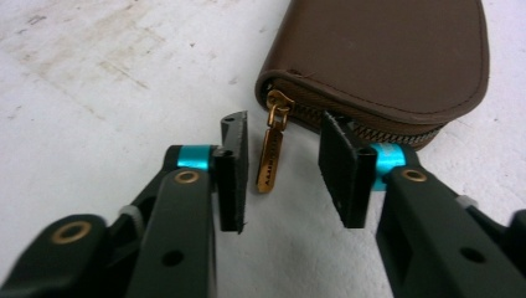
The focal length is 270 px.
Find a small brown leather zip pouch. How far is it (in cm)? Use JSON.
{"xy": [380, 61], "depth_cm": 10.0}
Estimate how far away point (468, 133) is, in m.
0.121
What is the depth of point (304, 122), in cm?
11.2
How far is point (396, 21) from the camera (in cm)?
10.9
